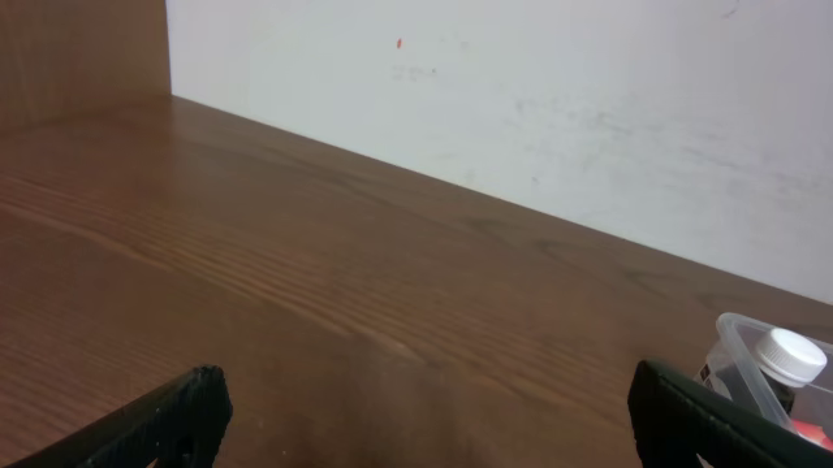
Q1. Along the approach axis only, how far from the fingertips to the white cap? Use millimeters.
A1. 118 millimeters

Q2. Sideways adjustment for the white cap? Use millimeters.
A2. 218 millimeters right

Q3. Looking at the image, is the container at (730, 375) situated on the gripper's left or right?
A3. right

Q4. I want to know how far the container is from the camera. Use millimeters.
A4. 266 millimeters

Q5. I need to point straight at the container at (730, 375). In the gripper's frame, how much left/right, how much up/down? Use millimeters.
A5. 199 millimeters right and 125 millimeters down

